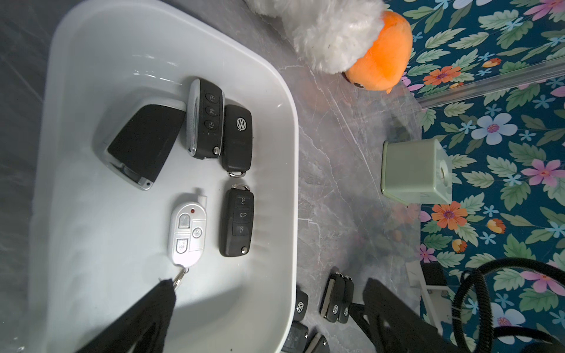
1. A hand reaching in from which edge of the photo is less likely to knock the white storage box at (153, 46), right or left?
right
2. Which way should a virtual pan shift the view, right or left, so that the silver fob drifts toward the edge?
right
